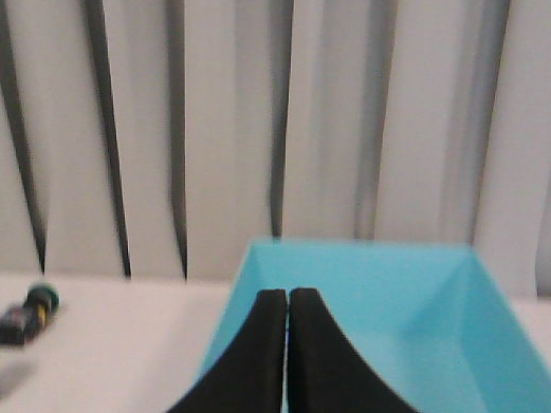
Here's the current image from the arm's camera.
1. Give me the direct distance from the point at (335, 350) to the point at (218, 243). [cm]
I get 60.0 centimetres.
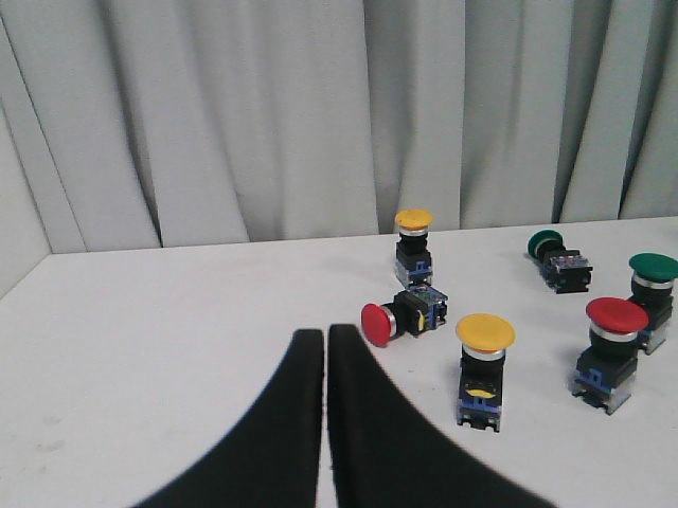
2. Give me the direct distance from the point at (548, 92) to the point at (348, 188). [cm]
I get 25.4 centimetres.
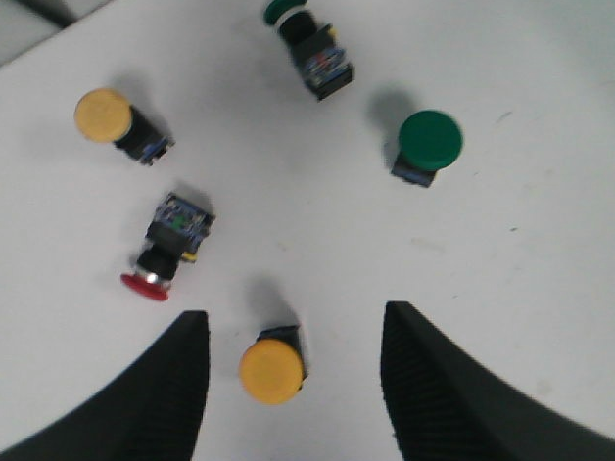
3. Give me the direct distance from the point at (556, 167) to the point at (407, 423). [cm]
I get 31.5 centimetres.
